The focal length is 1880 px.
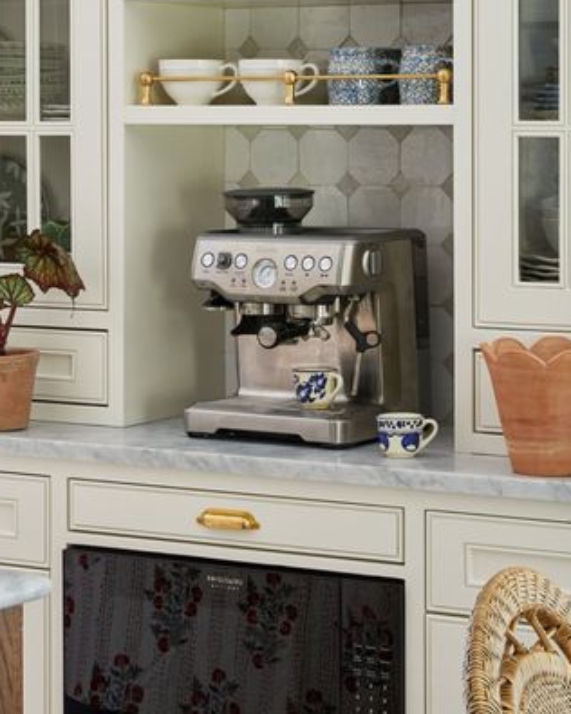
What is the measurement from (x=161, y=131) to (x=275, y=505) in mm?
847

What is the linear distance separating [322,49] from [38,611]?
4.13ft

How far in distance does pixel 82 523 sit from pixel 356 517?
56 centimetres

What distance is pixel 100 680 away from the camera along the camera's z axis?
136 inches

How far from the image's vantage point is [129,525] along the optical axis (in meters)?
3.42

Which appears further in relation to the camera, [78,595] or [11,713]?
[78,595]

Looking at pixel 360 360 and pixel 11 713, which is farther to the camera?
pixel 360 360

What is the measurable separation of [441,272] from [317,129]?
40 centimetres

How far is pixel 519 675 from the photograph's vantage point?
181 centimetres

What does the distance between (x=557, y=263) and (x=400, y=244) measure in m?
0.37

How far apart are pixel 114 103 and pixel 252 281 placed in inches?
18.4

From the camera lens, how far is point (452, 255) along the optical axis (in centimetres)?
368

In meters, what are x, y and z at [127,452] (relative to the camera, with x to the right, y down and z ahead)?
(-0.28, 0.17, 3.37)

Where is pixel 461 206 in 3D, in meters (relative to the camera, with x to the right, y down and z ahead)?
(0.31, -0.26, 3.28)

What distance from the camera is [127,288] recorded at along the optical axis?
362cm

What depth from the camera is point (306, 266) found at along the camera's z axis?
3.35 metres

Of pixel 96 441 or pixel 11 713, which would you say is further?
pixel 96 441

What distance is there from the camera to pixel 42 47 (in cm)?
365

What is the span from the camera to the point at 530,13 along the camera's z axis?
10.5 ft

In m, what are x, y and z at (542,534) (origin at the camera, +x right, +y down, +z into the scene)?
(0.42, 0.29, 3.06)

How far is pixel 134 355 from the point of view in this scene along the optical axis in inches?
144
